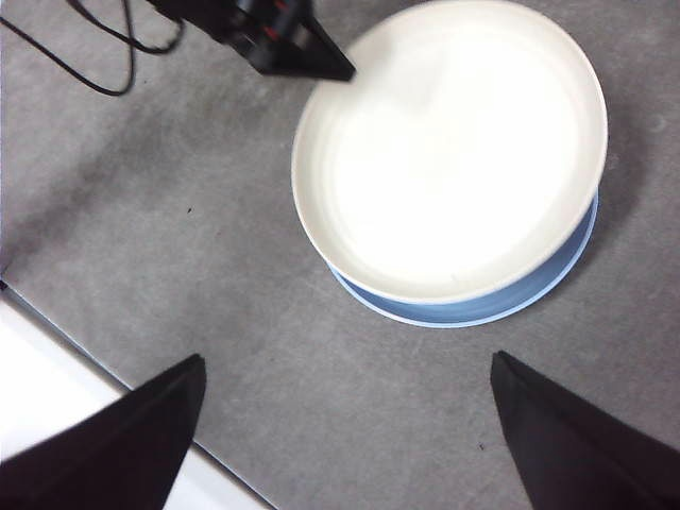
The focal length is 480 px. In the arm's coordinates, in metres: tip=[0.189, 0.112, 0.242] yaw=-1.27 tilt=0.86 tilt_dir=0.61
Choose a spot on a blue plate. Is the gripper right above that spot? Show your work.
Blue plate: pixel (502, 303)
Where the gripper would land: (459, 434)
Offset right in the picture ≈ 0.037 m
Offset up in the picture ≈ 0.079 m
Picture right, in the arm's axes = (cos(yaw), sin(yaw)) = (cos(-1.27), sin(-1.27)) = (0.296, -0.955)
Picture up, in the arm's axes = (-sin(yaw), cos(yaw)) = (0.955, 0.296)
Move = offset right · picture right + offset up · picture up = 0.037 · (0.296, -0.955) + 0.079 · (0.955, 0.296) = (0.086, -0.012) m
New position = tip + move = (0.189, 0.112) + (0.086, -0.012) = (0.275, 0.100) m
Length of the move = √(0.086² + (-0.012)²) = 0.087 m
Lined up (within 0.02 m)? 0.087 ≥ 0.02, so no
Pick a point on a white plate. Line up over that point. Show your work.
White plate: pixel (447, 169)
Where the gripper would land: (459, 434)
Offset right in the picture ≈ 0.013 m (measured in the arm's xy plane; from this camera angle, the point appears left of the landing spot)
Offset up in the picture ≈ 0.166 m
Picture right, in the arm's axes = (cos(yaw), sin(yaw)) = (cos(-1.27), sin(-1.27)) = (0.296, -0.955)
Picture up, in the arm's axes = (-sin(yaw), cos(yaw)) = (0.955, 0.296)
Move = offset right · picture right + offset up · picture up = 0.013 · (0.296, -0.955) + 0.166 · (0.955, 0.296) = (0.162, 0.037) m
New position = tip + move = (0.189, 0.112) + (0.162, 0.037) = (0.351, 0.149) m
Length of the move = √(0.162² + 0.037²) = 0.166 m
Already lined up (within 0.02 m)? 0.166 ≥ 0.02, so no
